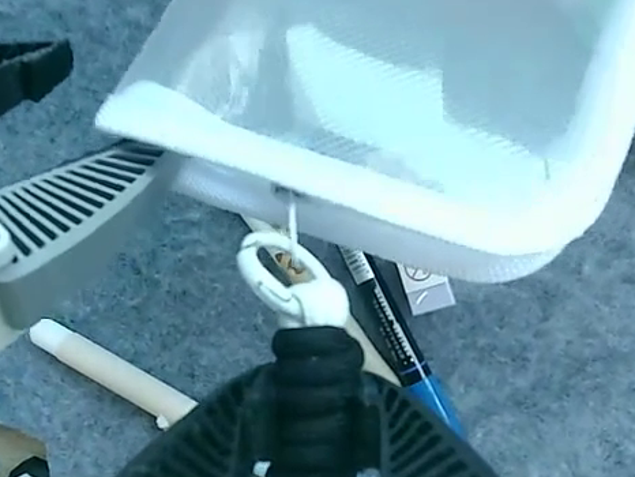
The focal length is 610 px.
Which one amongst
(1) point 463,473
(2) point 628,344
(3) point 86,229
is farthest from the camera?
(2) point 628,344

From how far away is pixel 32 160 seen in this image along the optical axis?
25.8 cm

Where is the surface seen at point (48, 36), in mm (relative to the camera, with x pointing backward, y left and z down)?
(-259, 108, -81)

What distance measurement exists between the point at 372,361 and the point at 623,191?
10.9 cm

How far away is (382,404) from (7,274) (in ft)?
0.252

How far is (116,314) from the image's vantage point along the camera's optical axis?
0.819 feet

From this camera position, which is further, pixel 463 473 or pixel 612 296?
pixel 612 296

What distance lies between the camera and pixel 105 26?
255 millimetres

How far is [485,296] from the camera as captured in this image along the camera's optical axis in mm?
224

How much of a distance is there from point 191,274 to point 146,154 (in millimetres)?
90

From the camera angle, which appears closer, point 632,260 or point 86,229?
point 86,229

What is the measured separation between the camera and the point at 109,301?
251mm

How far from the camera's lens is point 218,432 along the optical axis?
0.104 meters

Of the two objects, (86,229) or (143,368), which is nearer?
(86,229)

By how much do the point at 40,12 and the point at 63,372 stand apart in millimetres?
145

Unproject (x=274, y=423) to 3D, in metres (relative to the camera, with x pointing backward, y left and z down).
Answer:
(-0.119, 0.008, 0.036)

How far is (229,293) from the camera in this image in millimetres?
242

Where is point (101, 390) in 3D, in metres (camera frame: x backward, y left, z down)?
(-0.249, 0.086, 0.061)

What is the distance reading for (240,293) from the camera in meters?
0.241

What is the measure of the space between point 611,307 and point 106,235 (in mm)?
172

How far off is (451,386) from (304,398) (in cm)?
12.3

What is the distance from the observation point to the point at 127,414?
0.247 meters

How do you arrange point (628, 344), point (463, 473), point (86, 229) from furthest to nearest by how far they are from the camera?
1. point (628, 344)
2. point (86, 229)
3. point (463, 473)
